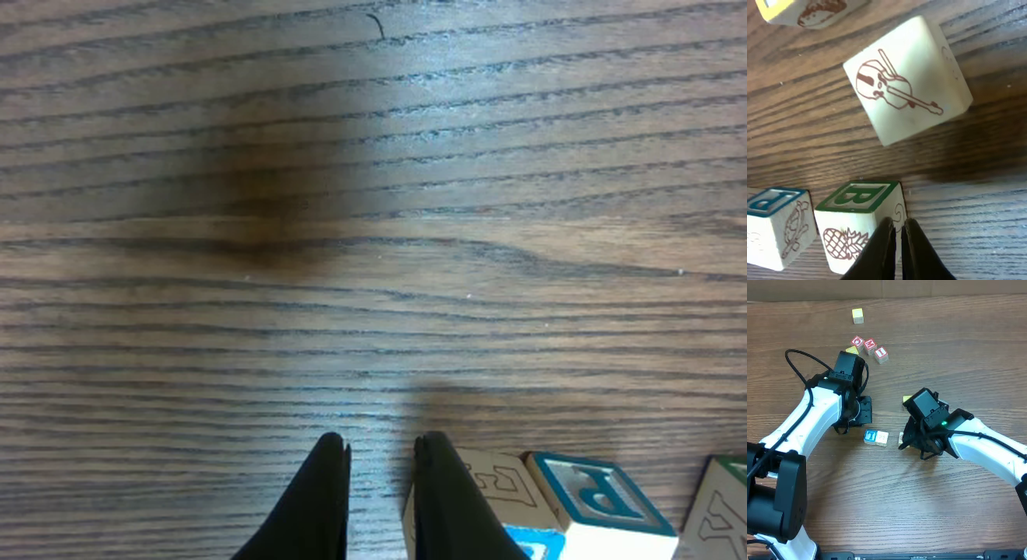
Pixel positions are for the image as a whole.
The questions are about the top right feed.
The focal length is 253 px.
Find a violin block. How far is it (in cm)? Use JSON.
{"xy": [907, 82], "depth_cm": 7.5}
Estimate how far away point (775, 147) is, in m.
0.14
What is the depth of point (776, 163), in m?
0.15
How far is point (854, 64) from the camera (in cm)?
7.9
